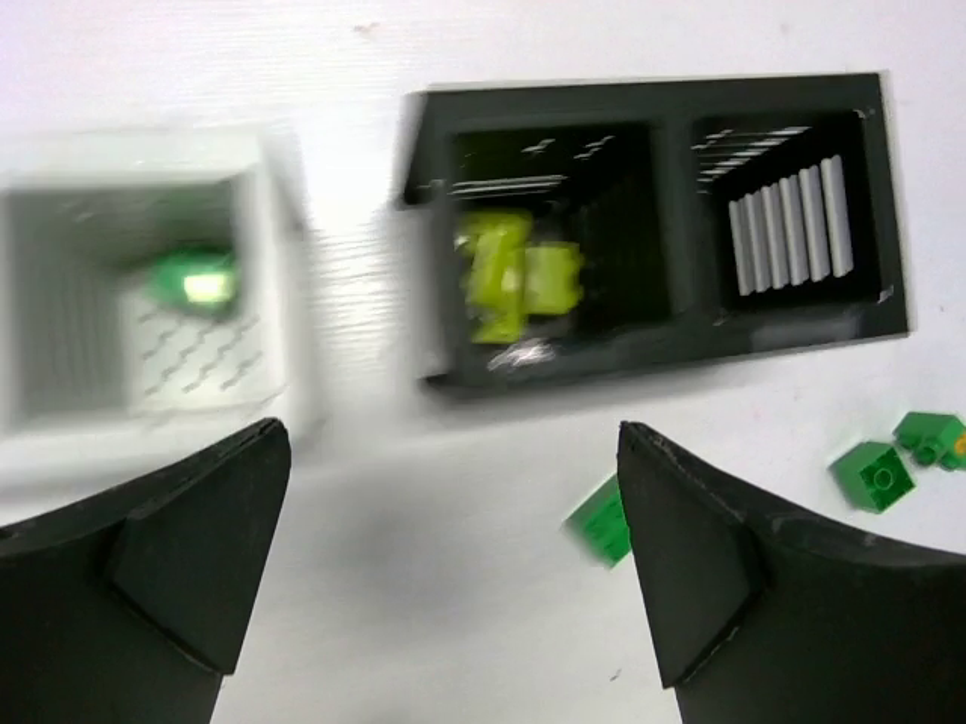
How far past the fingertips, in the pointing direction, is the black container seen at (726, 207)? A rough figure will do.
19 cm
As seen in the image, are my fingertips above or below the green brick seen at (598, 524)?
above
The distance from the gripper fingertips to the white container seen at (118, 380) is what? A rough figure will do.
20 cm
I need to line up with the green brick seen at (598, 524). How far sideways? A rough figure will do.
right by 7 cm
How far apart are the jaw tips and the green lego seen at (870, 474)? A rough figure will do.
33 cm
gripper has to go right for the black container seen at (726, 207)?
yes
